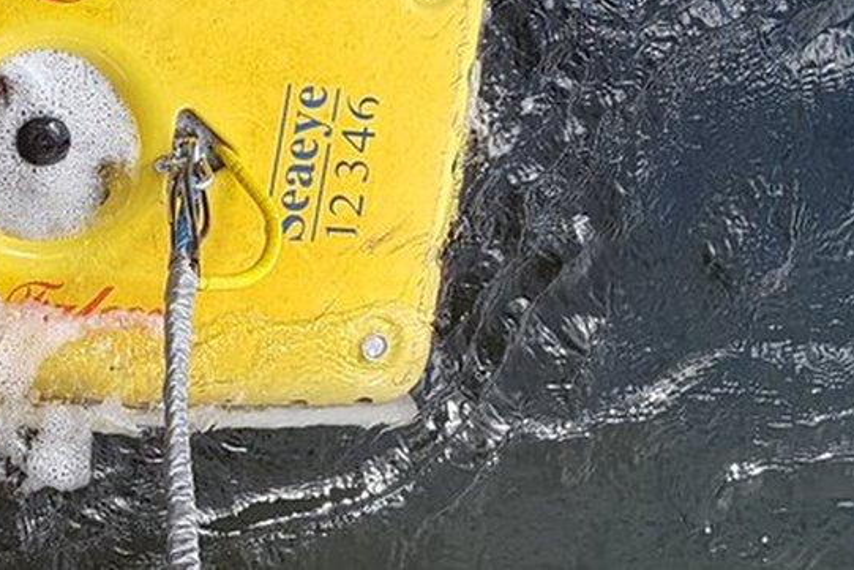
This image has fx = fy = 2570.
Q: How long is the metal clip?
[a] 0.10 metres
[b] 0.23 metres
[c] 0.15 metres
[d] 0.35 metres
A: [c]
Q: Estimate the real-world distance between the metal clip at [190, 182] and the yellow panel at [164, 41].
[a] 0.35 metres
[b] 0.71 metres
[c] 0.17 metres
A: [c]
